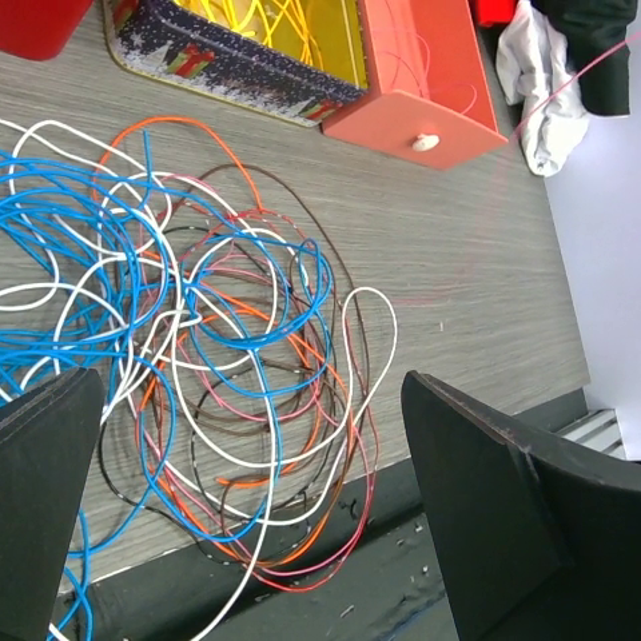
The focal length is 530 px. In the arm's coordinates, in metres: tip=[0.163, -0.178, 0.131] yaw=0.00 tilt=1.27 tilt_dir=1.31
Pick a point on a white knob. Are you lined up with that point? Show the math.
White knob: at (426, 140)
Spot straight below the gripper: (80, 423)
Error right in the image ≈ 0.247 m
Error up in the image ≈ 0.242 m
Image right, in the arm's axes = (cos(yaw), sin(yaw)) = (cos(0.00), sin(0.00)) = (1.000, 0.000)
Image up, in the arm's axes = (-sin(yaw), cos(yaw)) = (0.000, 1.000)
Move = error right * image right + error up * image up = 0.247 * (1.000, 0.000) + 0.242 * (0.000, 1.000) = (0.247, 0.242) m
New position = tip + move = (0.163, -0.178) + (0.247, 0.242) = (0.410, 0.064) m
Length of the move = sqrt(0.247^2 + 0.242^2) = 0.346 m
Lined up (within 0.02 m)? 0.346 >= 0.02, so no
